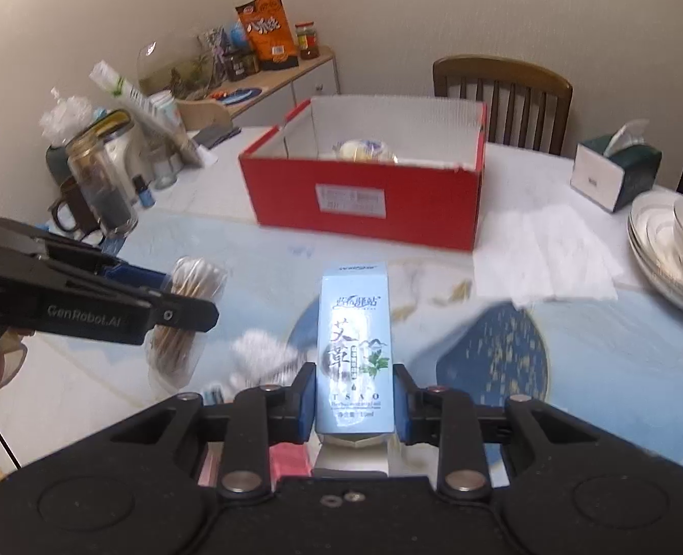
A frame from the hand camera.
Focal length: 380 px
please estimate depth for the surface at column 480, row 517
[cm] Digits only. 4.7
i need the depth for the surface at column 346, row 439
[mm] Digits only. 125
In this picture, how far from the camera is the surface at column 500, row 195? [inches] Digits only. 19.1
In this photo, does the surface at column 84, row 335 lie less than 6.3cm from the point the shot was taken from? No
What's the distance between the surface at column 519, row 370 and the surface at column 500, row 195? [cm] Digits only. 27.6
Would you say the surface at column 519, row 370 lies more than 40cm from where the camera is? No
